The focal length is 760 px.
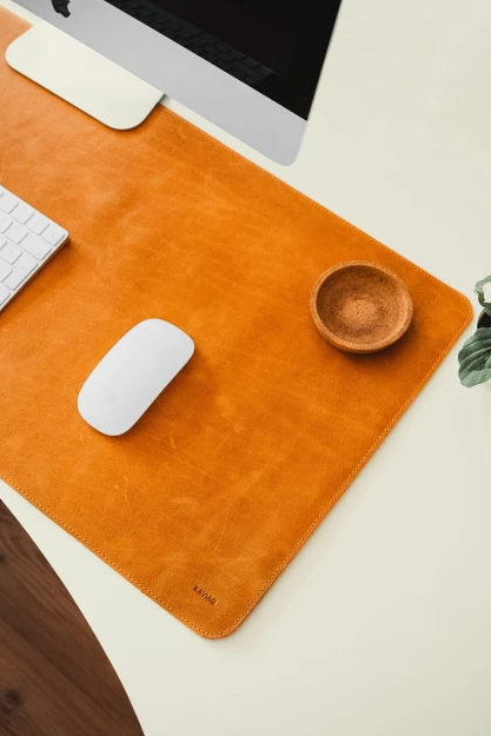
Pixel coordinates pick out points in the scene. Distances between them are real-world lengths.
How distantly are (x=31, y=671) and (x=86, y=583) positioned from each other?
89cm

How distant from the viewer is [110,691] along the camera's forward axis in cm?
149

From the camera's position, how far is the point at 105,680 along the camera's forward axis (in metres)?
1.49

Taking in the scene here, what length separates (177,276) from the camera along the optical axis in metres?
0.83

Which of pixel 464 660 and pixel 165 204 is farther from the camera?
pixel 165 204

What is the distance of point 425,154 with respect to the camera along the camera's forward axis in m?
0.90

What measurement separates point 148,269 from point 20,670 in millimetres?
1011

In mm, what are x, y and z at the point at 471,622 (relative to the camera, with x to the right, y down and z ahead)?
(216, 243, 728)

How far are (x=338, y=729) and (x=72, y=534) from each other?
0.31 meters

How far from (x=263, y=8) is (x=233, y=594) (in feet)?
1.75

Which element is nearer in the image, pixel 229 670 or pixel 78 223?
pixel 229 670

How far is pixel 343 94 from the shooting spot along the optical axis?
919mm

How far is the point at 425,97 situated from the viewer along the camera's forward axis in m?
0.91

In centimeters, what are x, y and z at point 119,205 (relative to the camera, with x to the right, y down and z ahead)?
(-14, -19, 87)

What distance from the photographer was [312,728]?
2.26 ft

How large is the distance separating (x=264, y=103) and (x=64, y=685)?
121 centimetres

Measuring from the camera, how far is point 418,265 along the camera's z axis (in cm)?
86

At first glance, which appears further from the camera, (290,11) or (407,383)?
(407,383)

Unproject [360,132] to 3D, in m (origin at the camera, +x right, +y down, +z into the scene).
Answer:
(0.14, -0.28, 0.91)

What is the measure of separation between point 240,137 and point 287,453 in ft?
1.05

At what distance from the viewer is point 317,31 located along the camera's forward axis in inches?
25.7
